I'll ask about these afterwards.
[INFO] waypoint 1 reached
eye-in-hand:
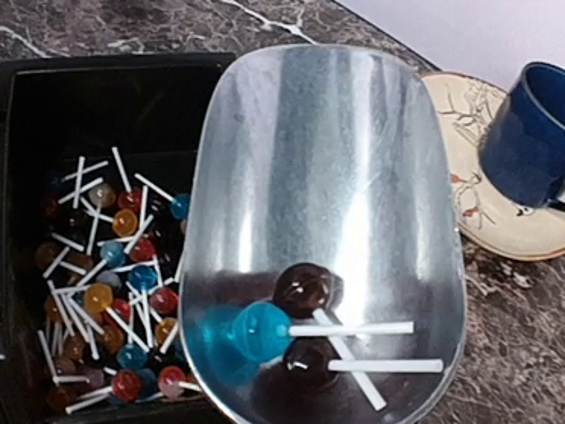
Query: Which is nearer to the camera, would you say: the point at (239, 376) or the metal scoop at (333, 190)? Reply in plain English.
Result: Of the point at (239, 376) and the metal scoop at (333, 190), the shallower in depth is the point at (239, 376).
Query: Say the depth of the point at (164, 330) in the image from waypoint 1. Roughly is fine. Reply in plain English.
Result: The camera depth at the point at (164, 330) in the image from waypoint 1 is 25cm.
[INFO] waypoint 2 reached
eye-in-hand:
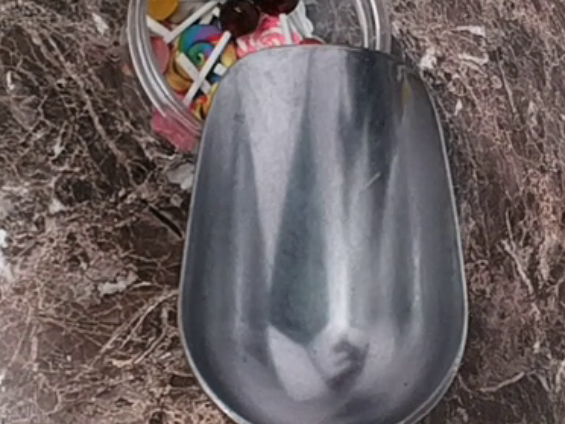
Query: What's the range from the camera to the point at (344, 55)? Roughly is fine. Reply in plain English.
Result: The point at (344, 55) has a depth from the camera of 14cm.
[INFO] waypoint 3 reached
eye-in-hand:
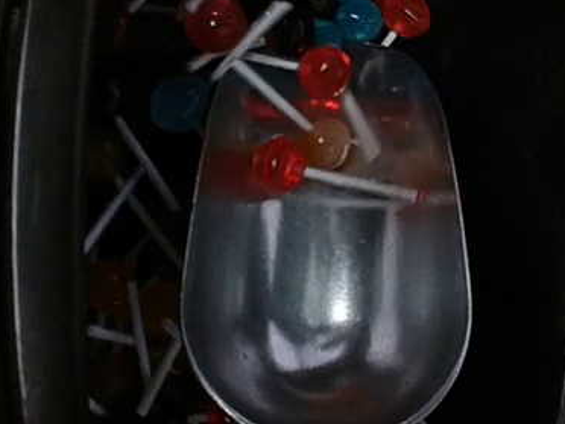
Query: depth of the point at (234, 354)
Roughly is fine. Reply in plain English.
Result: Relative to the camera, the point at (234, 354) sits at a depth of 10cm.
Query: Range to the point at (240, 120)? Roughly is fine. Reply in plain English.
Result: The depth of the point at (240, 120) is 12cm.
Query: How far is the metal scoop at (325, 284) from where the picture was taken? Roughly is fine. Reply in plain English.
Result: The camera is separated from the metal scoop at (325, 284) by 11cm.
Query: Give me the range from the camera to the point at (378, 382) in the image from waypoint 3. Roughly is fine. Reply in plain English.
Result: The camera depth at the point at (378, 382) in the image from waypoint 3 is 10cm.
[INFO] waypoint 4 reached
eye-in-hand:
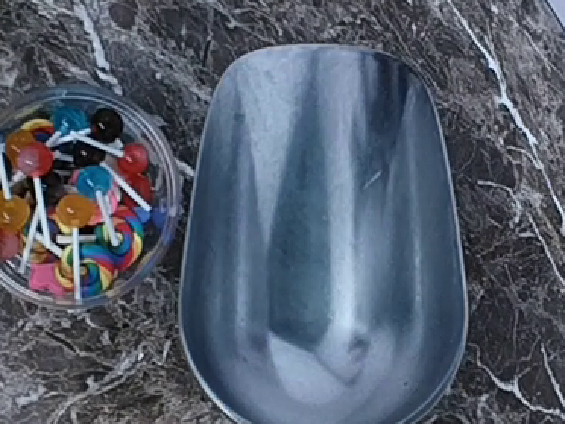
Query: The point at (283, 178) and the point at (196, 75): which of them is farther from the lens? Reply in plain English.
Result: Checking the point at (283, 178) against the point at (196, 75), the farther from the camera turns out to be the point at (196, 75).
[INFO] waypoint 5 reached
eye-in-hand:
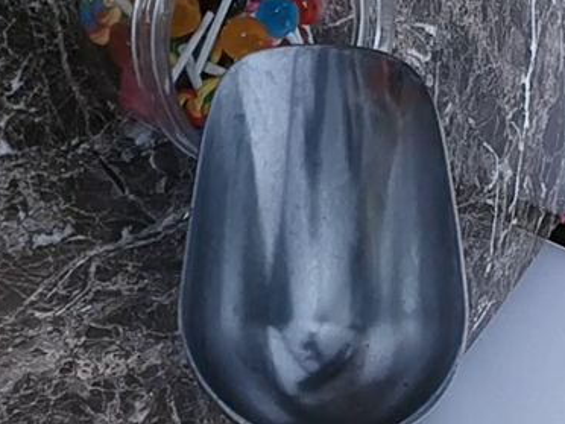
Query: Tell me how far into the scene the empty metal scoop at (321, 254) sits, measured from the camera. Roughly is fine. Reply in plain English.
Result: The estimated depth of the empty metal scoop at (321, 254) from the camera is 10cm.
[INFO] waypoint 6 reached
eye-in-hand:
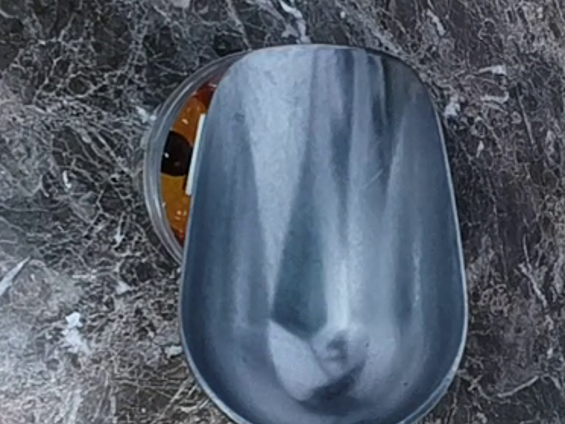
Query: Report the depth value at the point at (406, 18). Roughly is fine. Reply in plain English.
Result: Seen from the camera, the point at (406, 18) lies at a depth of 25cm.
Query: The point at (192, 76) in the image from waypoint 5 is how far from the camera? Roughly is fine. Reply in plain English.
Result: The camera's distance to the point at (192, 76) in the image from waypoint 5 comes out to 15cm.
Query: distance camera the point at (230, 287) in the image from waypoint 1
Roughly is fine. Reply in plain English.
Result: The photo places the point at (230, 287) in the image from waypoint 1 at a depth of 12cm.
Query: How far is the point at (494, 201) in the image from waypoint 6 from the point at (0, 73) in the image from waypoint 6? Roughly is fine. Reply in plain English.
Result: A straight line from the point at (494, 201) in the image from waypoint 6 to the point at (0, 73) in the image from waypoint 6 would be 26cm long.
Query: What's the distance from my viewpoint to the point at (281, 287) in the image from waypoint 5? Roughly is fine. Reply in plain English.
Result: The camera's distance to the point at (281, 287) in the image from waypoint 5 comes out to 10cm.
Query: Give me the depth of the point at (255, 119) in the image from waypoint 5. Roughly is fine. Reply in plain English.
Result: The camera's distance to the point at (255, 119) in the image from waypoint 5 comes out to 10cm.
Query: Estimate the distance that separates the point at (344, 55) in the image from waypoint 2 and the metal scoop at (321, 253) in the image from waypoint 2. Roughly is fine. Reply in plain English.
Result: The real-world distance between the point at (344, 55) in the image from waypoint 2 and the metal scoop at (321, 253) in the image from waypoint 2 is approximately 6cm.
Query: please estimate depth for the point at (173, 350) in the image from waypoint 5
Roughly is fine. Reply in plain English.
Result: The camera's distance to the point at (173, 350) in the image from waypoint 5 comes out to 23cm.
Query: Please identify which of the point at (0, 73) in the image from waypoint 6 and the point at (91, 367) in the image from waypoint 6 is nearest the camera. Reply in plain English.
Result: In the depth comparison of the point at (0, 73) in the image from waypoint 6 and the point at (91, 367) in the image from waypoint 6, the closer one is the point at (0, 73) in the image from waypoint 6.
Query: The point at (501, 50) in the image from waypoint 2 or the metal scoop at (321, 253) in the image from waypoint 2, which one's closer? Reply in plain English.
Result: Comparing the metal scoop at (321, 253) in the image from waypoint 2 and the point at (501, 50) in the image from waypoint 2, the smaller distance from the camera belongs to the metal scoop at (321, 253) in the image from waypoint 2.
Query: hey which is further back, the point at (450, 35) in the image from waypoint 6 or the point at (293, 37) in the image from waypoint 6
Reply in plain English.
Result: Checking the point at (450, 35) in the image from waypoint 6 against the point at (293, 37) in the image from waypoint 6, the farther from the camera turns out to be the point at (450, 35) in the image from waypoint 6.
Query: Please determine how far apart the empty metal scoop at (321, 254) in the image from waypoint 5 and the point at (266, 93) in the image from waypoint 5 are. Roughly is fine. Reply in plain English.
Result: Between the empty metal scoop at (321, 254) in the image from waypoint 5 and the point at (266, 93) in the image from waypoint 5, the distance is 3cm.
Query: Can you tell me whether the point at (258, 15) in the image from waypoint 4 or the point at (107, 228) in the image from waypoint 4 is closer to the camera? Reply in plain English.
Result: In the comparison between the point at (258, 15) in the image from waypoint 4 and the point at (107, 228) in the image from waypoint 4, the closer to the camera is the point at (107, 228) in the image from waypoint 4.
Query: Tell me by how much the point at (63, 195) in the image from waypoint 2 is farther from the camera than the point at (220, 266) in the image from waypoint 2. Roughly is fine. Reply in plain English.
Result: The front-to-back separation from the point at (220, 266) in the image from waypoint 2 back to the point at (63, 195) in the image from waypoint 2 is 7cm.
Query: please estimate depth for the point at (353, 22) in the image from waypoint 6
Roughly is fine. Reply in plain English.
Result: Relative to the camera, the point at (353, 22) in the image from waypoint 6 sits at a depth of 24cm.
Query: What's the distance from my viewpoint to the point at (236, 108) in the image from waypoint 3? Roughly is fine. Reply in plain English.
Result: From where the picture was taken, the point at (236, 108) in the image from waypoint 3 is about 12cm away.
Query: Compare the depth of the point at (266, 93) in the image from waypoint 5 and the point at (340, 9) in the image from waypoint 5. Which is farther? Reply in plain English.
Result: Between the point at (266, 93) in the image from waypoint 5 and the point at (340, 9) in the image from waypoint 5, the one lying at greater depth is the point at (340, 9) in the image from waypoint 5.
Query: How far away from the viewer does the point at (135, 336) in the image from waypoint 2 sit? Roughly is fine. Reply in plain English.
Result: The camera is separated from the point at (135, 336) in the image from waypoint 2 by 20cm.
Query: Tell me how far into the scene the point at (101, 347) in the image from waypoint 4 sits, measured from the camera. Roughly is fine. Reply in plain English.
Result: Seen from the camera, the point at (101, 347) in the image from waypoint 4 lies at a depth of 23cm.
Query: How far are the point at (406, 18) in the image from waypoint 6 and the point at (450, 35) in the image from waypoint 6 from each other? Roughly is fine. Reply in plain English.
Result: The straight-line distance between the point at (406, 18) in the image from waypoint 6 and the point at (450, 35) in the image from waypoint 6 is 3cm.
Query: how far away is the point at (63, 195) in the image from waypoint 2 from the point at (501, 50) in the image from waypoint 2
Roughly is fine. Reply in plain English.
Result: The estimated distance from the point at (63, 195) in the image from waypoint 2 to the point at (501, 50) in the image from waypoint 2 is 25cm.
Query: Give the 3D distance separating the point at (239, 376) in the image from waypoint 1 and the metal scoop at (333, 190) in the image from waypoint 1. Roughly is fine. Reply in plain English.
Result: The distance of the point at (239, 376) in the image from waypoint 1 from the metal scoop at (333, 190) in the image from waypoint 1 is about 5cm.
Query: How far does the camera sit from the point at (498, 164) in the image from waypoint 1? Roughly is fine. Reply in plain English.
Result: Relative to the camera, the point at (498, 164) in the image from waypoint 1 sits at a depth of 38cm.
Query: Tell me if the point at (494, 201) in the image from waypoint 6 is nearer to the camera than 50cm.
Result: yes
